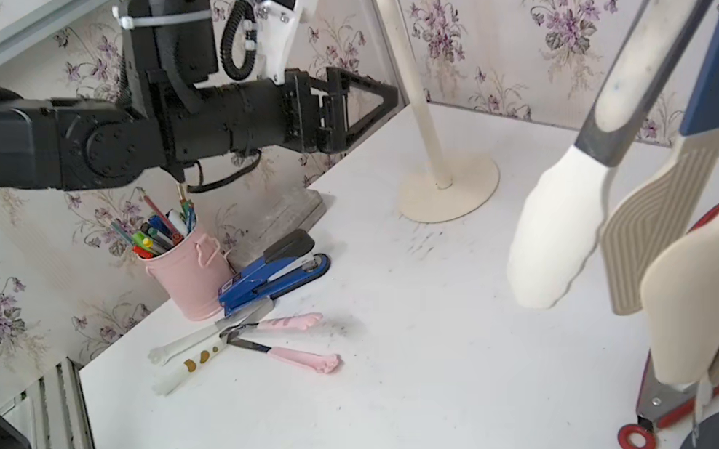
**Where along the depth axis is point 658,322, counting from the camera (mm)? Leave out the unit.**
207

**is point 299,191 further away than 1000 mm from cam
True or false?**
false

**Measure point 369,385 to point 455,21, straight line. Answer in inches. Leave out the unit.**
21.6

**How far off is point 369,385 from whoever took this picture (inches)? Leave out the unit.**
19.6

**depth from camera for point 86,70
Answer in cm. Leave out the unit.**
63.6

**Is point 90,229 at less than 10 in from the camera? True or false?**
false

